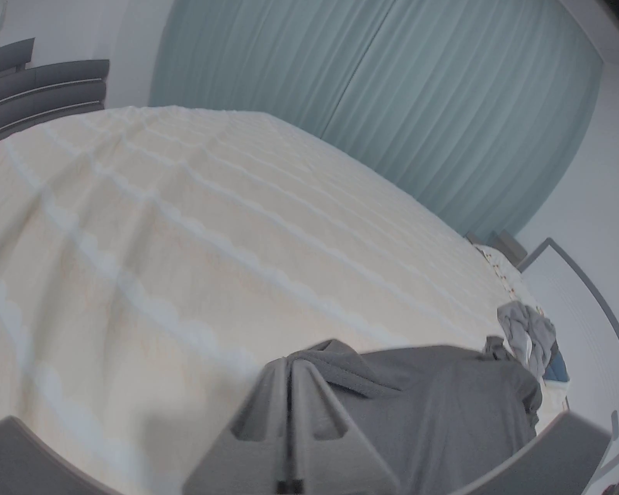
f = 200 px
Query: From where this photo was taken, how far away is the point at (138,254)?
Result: 10.9 cm.
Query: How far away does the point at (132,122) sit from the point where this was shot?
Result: 25.0 cm.
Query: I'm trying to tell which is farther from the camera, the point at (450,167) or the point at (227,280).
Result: The point at (450,167).
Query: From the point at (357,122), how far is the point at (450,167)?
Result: 68.0 cm.
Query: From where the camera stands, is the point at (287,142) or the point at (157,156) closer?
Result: The point at (157,156).
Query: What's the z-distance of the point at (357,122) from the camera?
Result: 116.5 cm.
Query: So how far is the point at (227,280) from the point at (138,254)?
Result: 6.7 cm.
